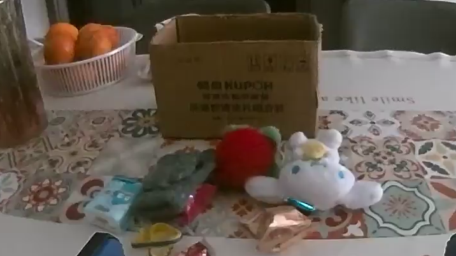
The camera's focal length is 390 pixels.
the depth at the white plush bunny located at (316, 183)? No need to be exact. It's about 42 cm away.
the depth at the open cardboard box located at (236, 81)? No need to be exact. It's about 52 cm away.
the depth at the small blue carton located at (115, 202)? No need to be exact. It's about 41 cm away.
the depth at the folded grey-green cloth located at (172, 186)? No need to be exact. It's about 41 cm away.
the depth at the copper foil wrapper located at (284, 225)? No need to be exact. It's about 38 cm away.
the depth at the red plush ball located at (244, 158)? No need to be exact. It's about 44 cm away.
